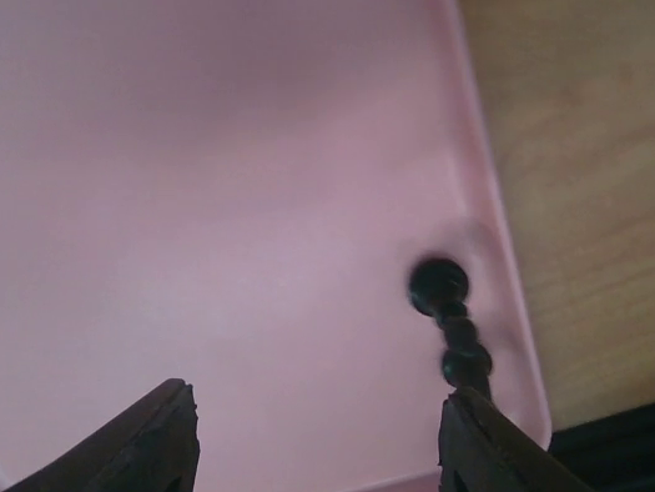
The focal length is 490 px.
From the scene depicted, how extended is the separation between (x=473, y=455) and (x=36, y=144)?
138 millimetres

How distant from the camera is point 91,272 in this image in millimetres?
157

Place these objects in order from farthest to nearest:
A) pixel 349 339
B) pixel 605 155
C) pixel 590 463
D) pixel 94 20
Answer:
pixel 590 463, pixel 349 339, pixel 605 155, pixel 94 20

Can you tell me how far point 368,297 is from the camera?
163 millimetres

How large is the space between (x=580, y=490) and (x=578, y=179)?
0.113 meters

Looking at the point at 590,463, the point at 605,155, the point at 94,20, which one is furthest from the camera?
the point at 590,463

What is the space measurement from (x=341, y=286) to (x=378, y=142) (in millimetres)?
49

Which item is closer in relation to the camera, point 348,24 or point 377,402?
point 348,24

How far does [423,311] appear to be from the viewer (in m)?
0.159

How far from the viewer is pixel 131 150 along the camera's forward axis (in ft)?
0.460

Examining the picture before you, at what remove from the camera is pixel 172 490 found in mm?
86

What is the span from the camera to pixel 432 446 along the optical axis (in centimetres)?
19.3

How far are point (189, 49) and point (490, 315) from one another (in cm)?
12.6

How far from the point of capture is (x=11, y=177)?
0.143 metres

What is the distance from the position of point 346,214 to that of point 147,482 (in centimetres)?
9.3

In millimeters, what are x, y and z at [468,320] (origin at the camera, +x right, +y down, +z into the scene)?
(42, 22, 147)

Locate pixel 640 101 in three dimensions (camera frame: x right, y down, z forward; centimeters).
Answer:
(9.0, -4.1, 14.0)

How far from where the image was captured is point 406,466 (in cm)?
19.8

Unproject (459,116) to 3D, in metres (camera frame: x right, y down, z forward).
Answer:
(0.037, -0.037, 0.138)

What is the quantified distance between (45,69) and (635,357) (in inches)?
8.46

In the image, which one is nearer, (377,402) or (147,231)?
(147,231)

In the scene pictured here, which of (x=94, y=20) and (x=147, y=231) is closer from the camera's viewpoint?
(x=94, y=20)

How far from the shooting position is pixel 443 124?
139mm
